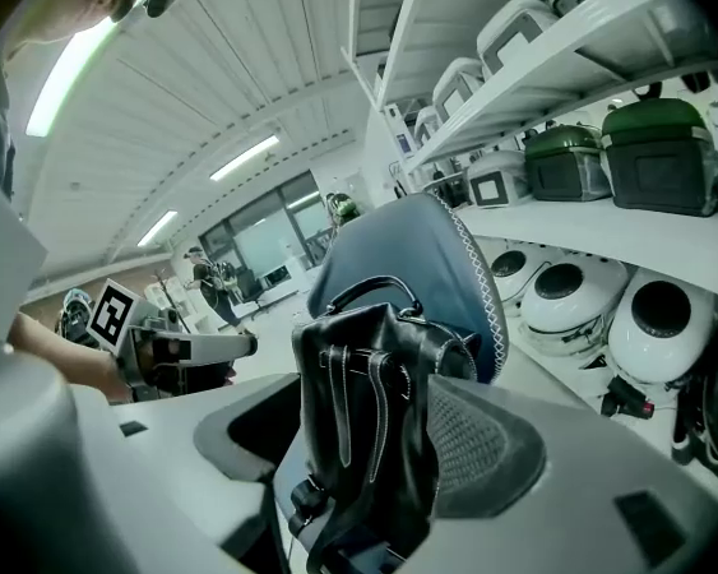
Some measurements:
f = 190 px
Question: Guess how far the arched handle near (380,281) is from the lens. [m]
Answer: 0.260

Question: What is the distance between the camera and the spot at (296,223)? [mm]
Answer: 4129

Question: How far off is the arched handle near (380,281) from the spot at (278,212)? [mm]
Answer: 4546

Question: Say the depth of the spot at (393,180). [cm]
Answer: 371.5

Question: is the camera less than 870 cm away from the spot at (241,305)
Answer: yes

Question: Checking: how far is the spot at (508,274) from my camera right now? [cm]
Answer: 72.8

